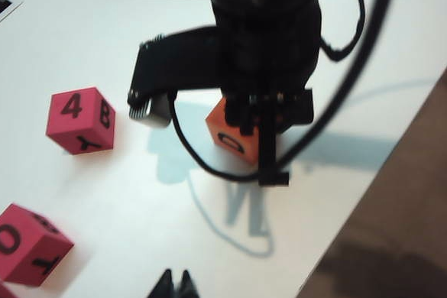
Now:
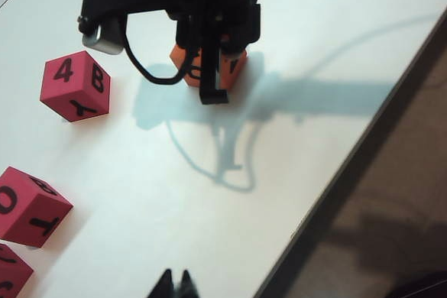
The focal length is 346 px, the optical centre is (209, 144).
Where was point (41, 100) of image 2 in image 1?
[47, 134]
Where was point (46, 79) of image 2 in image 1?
[53, 113]
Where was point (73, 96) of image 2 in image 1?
[81, 133]
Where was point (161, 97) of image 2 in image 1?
[168, 136]
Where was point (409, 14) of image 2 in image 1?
[409, 76]
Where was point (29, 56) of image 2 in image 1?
[29, 80]
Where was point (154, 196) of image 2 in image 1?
[160, 239]
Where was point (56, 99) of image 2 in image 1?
[63, 135]
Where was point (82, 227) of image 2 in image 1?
[83, 268]
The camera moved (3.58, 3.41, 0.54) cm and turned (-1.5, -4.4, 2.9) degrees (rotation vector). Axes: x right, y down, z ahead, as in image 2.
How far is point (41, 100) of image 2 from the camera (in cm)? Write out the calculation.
Same point in image 1: (47, 134)
Lens distortion: small
Corrected for the turn = (47, 134) rotated by (1.5, 4.4, -2.9) degrees = (78, 133)
Disparity in x = 78 - 41 = 37 px
Pixels from centre = 78 - 209 = -131 px
Depth = (focal length * move right - pixels from centre * move ahead) / disparity = (346 * 3.58 - (-131) * 0.54) / 37 = (1238.68 - (-70.74)) / 37 = 1309.42 / 37 = 35.4 cm
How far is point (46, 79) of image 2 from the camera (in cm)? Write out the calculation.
Same point in image 1: (53, 113)
Lens distortion: small
Corrected for the turn = (53, 113) rotated by (1.5, 4.4, -2.9) degrees = (82, 112)
Disparity in x = 82 - 46 = 36 px
Pixels from centre = 82 - 209 = -127 px
Depth = (focal length * move right - pixels from centre * move ahead) / disparity = (346 * 3.58 - (-127) * 0.54) / 36 = (1238.68 - (-68.58)) / 36 = 1307.26 / 36 = 36.3 cm
